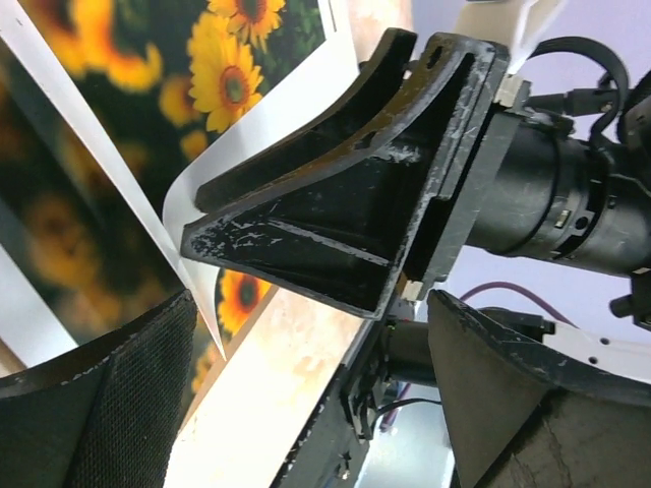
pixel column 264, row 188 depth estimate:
0.155 m.
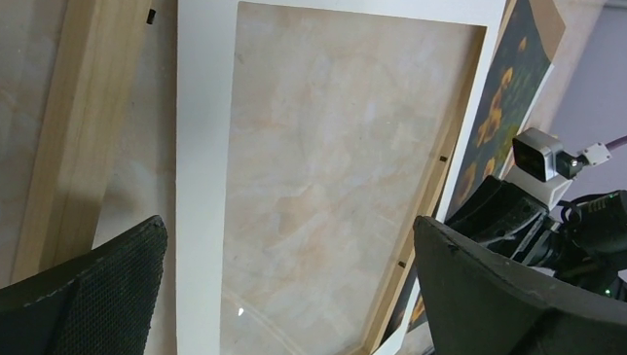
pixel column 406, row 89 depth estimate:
0.291 m.
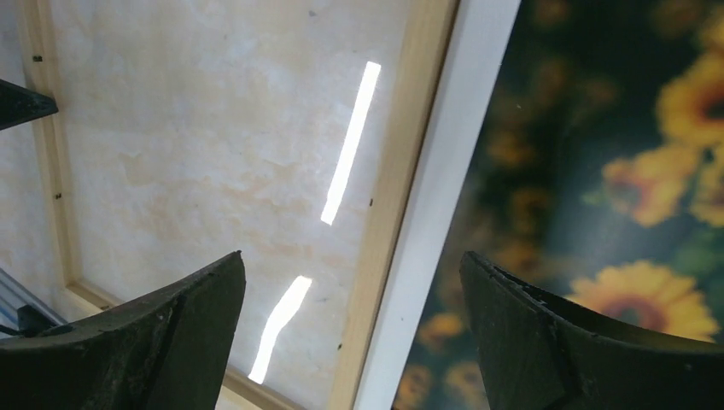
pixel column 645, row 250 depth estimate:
0.163 m.
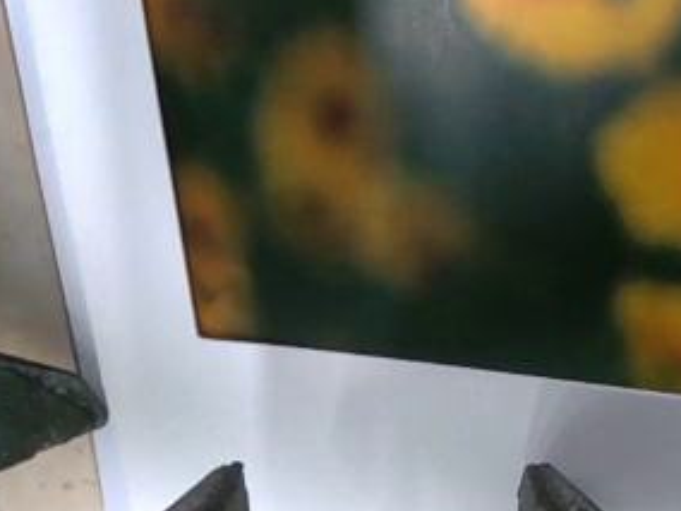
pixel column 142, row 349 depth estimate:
0.187 m.
